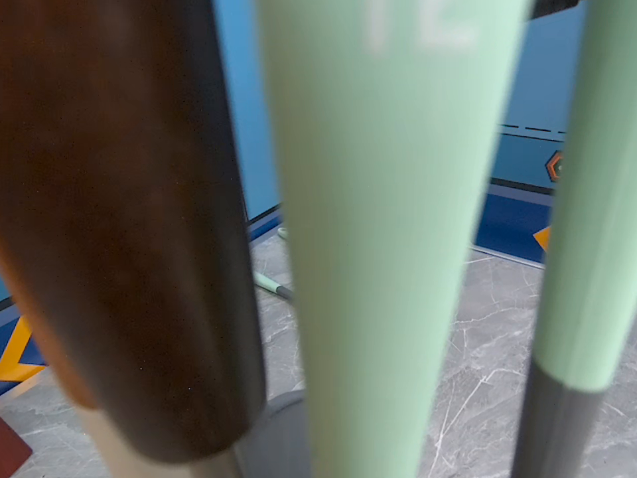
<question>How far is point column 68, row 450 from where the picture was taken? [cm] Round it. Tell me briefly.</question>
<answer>43 cm or so.</answer>
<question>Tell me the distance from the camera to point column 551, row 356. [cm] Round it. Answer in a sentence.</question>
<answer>Point column 551, row 356 sits about 6 cm away.</answer>
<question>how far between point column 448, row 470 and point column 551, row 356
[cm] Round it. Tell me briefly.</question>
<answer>Estimated: 35 cm.</answer>
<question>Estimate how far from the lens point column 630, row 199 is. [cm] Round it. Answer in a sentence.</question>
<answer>Point column 630, row 199 sits about 4 cm away.</answer>
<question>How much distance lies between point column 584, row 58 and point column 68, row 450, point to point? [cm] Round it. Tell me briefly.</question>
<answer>Around 51 cm, point to point.</answer>
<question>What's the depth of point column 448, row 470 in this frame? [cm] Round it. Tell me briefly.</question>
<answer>Estimated at 35 cm.</answer>
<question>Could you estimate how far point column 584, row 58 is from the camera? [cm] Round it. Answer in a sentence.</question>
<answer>Point column 584, row 58 sits about 4 cm away.</answer>
